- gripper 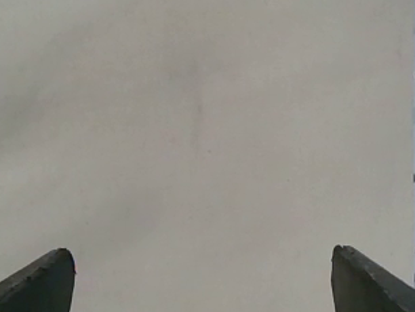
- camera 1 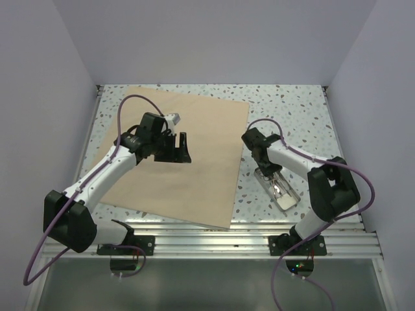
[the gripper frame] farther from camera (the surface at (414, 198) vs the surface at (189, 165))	the surface at (414, 198)
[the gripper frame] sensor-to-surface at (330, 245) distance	35 cm
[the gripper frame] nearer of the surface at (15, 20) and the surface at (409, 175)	the surface at (15, 20)
